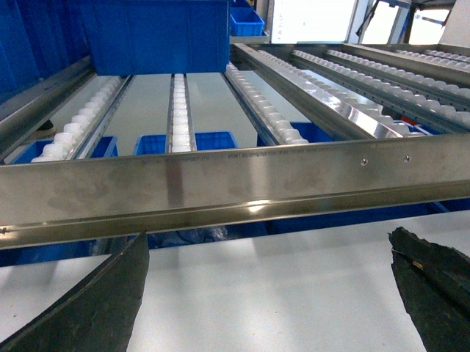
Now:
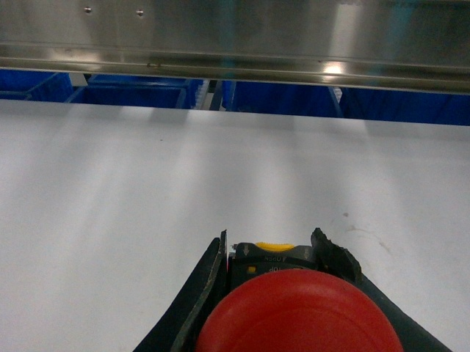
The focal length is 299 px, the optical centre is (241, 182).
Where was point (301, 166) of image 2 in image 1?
[186, 315]
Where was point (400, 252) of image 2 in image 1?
out of view
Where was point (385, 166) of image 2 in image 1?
[278, 294]
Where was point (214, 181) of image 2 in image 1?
out of view
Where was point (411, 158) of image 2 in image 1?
[303, 277]
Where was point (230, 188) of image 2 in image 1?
out of view
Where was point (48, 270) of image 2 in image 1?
out of view
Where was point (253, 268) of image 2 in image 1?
moved
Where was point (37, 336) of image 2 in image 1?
out of view
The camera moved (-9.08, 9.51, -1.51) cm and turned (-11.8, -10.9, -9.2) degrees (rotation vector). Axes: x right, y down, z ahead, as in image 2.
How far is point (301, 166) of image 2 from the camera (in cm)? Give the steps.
Same point in image 1: (186, 315)
Lens distortion: small
Without the rotation = (186, 315) rotated by (11.8, 10.9, 9.2) degrees = (231, 240)
Parallax in y = 240 − 166 = 74 px
Pixels from centre = 240 − 182 = 58 px
Depth = (focal length × move down − pixels from centre × move ahead) ÷ parallax = (299 × 9.51 − 58 × (-1.51)) ÷ 74 = (2843.49 − (-87.58)) ÷ 74 = 2931.07 ÷ 74 = 39.6 cm
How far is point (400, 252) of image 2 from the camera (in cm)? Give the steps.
Same point in image 1: out of view, so can't triangulate
Estimated depth ≈ 31.4 cm
